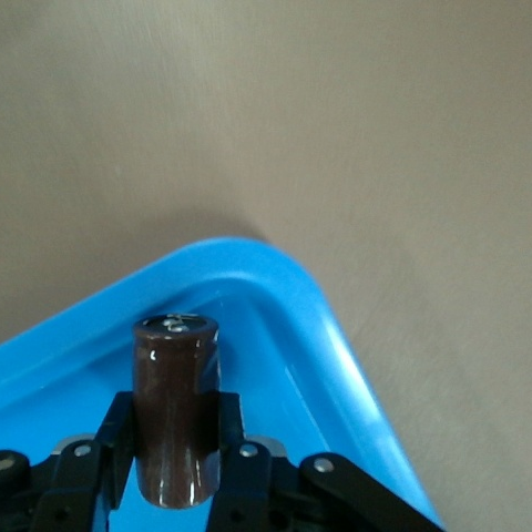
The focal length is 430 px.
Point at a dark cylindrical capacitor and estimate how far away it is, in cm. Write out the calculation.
Location: (175, 362)
Opposite edges: (135, 411), (217, 411)
Span in the image = 217 - 135 = 82 px
Real span: about 2.8 cm
Distance from the camera = focal length * real span / span in the image = 430 * 2.8 / 82 = 14.7 cm
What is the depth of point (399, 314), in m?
0.17
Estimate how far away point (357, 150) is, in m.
0.17
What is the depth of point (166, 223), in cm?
17.6
